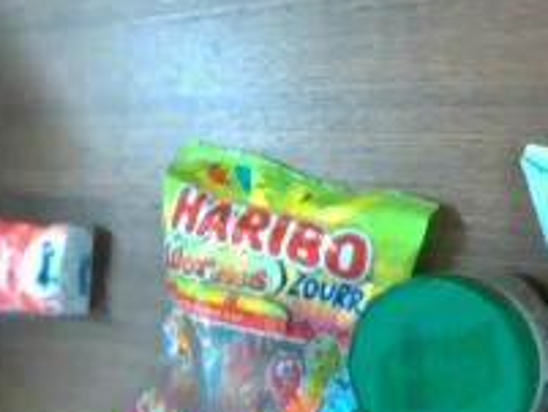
1. Estimate how far from the lens the point at (260, 200) is. Use cm.
approx. 44.2 cm
2. Which is closer to where the photo was taken from, the point at (355, 276) or the point at (118, 279)?
the point at (355, 276)
3. please estimate depth for the point at (494, 61)
Use cm.
approx. 41.3 cm
4. Give me the depth of the point at (197, 94). Use cm.
approx. 48.6 cm
